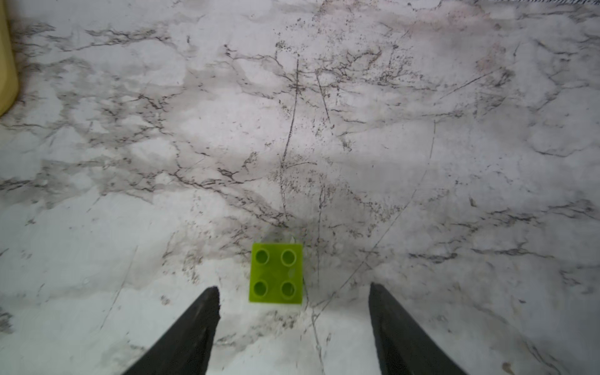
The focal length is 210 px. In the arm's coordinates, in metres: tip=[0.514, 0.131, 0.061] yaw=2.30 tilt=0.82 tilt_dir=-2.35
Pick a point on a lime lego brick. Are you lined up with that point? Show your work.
Lime lego brick: at (276, 266)
Spot straight below the gripper: (297, 293)
Offset right in the image ≈ -0.013 m
Offset up in the image ≈ 0.014 m
Image right, in the arm's axes = (cos(yaw), sin(yaw)) = (cos(2.30), sin(2.30)) = (-0.666, 0.746)
Image up, in the arm's axes = (-sin(yaw), cos(yaw)) = (-0.746, -0.666)
Move = offset right × image right + offset up × image up = -0.013 × (-0.666, 0.746) + 0.014 × (-0.746, -0.666) = (-0.002, -0.019) m
Target = tip + move = (0.514, 0.131) + (-0.002, -0.019) = (0.512, 0.112) m
Length of the move = √((-0.002)² + (-0.019)²) = 0.019 m
Lined up (within 0.02 m)? 0.019 < 0.02, so yes
